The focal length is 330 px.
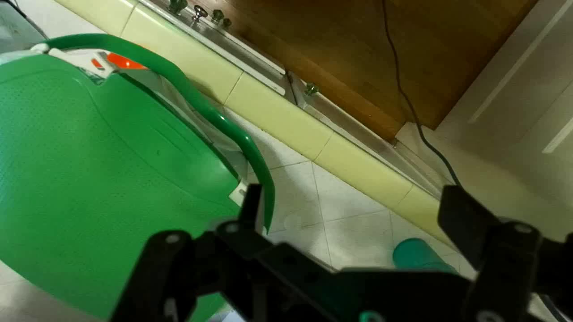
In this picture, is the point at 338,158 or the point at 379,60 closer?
the point at 338,158

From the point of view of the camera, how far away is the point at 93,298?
0.28 m

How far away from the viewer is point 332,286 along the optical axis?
7.9cm

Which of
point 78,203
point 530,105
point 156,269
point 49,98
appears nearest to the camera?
point 156,269

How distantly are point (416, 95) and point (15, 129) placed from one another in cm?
134.7

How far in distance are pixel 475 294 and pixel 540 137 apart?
3.338ft

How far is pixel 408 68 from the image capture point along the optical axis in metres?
1.30

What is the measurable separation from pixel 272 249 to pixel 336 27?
1277 millimetres

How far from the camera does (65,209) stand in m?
0.24

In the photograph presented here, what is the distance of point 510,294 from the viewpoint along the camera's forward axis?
0.08 meters

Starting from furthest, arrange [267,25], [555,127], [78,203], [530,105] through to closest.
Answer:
1. [267,25]
2. [530,105]
3. [555,127]
4. [78,203]

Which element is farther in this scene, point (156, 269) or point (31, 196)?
point (31, 196)

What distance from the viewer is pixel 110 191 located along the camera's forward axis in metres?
0.24

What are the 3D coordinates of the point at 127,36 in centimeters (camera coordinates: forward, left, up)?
(42.1, 20.7, 16.1)

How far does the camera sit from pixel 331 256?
0.56 m

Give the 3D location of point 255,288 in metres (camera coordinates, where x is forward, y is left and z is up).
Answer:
(0.097, 0.010, -0.037)

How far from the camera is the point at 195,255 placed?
0.362 feet

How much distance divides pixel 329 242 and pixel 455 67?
3.567ft

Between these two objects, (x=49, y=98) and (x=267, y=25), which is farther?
(x=267, y=25)

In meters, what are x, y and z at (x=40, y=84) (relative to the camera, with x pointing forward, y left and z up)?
(0.216, 0.163, 0.051)

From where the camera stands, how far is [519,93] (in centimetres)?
103.4

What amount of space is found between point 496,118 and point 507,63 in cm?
26.4

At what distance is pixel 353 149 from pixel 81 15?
0.40 meters
